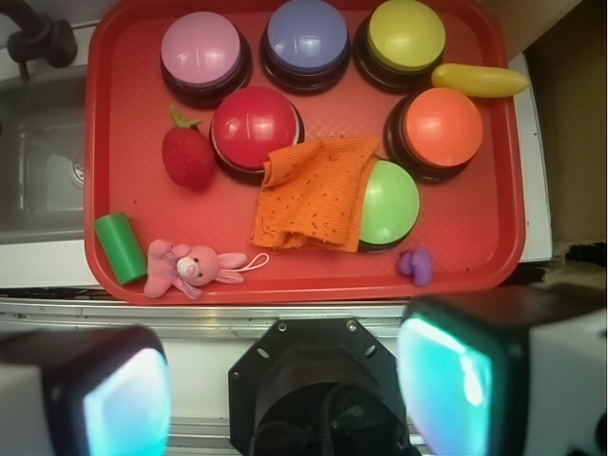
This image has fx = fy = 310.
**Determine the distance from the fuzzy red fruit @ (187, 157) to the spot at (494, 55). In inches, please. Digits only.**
12.2

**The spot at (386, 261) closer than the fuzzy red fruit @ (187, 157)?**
No.

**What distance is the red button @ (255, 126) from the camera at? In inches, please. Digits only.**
10.0

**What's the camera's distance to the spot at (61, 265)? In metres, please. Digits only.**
0.280

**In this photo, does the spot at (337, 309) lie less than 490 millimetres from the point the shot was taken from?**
Yes.

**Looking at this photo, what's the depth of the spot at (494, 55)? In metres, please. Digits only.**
0.290

